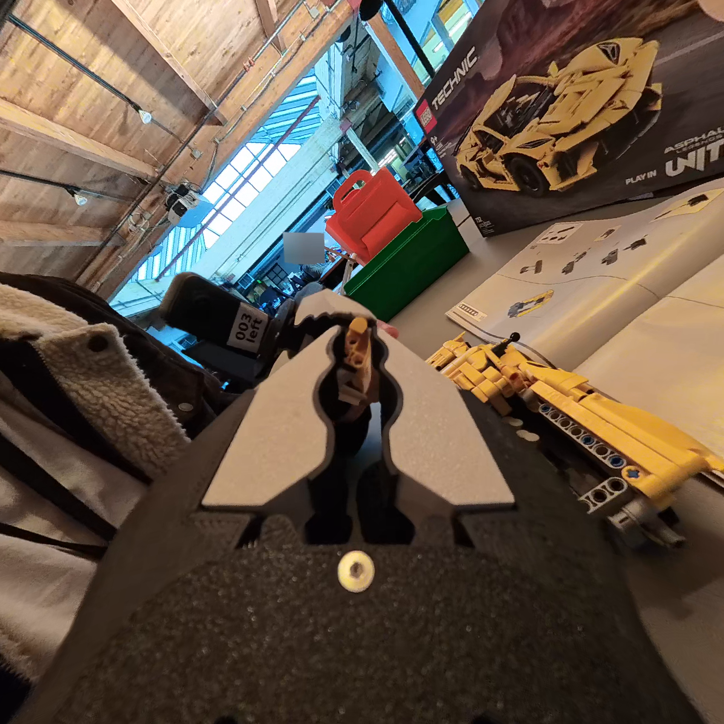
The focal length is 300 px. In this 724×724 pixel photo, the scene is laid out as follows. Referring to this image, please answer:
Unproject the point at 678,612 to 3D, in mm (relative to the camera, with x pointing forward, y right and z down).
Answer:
(122, 127, 100)

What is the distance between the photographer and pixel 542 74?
12.92 inches

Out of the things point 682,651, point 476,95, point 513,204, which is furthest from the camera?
point 513,204

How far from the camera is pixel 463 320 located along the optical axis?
16.46 inches

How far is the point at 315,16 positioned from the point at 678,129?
585.8 centimetres

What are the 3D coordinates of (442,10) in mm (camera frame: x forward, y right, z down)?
(4755, 1254, -5499)

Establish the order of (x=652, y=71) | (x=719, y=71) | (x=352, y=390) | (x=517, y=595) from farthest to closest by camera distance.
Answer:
1. (x=652, y=71)
2. (x=719, y=71)
3. (x=352, y=390)
4. (x=517, y=595)

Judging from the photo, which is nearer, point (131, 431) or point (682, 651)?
point (682, 651)

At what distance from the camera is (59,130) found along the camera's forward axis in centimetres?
287.7

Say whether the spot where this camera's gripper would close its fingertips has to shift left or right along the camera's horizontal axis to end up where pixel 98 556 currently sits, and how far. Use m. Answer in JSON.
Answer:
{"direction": "left", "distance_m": 0.205}

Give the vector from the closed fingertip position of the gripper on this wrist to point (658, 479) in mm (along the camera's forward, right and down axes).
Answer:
(-35, 115, 60)

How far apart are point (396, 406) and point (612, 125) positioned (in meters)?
0.413

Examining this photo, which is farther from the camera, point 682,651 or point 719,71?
point 719,71

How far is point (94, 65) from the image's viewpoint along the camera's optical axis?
2.793m

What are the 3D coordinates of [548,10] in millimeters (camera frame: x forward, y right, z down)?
(289, 177, -334)

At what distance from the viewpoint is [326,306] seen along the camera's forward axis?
183 millimetres

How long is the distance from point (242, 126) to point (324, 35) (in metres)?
1.616

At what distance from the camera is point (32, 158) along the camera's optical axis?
9.886 ft

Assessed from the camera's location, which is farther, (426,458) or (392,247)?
(392,247)

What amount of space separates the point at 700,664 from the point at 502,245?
0.528m

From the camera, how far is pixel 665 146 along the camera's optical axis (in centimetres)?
28.9

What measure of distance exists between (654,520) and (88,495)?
368 millimetres

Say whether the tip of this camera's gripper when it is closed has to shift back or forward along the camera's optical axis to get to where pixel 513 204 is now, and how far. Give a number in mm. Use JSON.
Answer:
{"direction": "forward", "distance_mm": 334}

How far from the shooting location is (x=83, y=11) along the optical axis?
2.417 metres

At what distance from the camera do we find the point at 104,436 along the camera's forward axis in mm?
262

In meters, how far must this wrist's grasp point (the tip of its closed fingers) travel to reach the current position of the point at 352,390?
0.058

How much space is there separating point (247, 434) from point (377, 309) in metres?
0.597
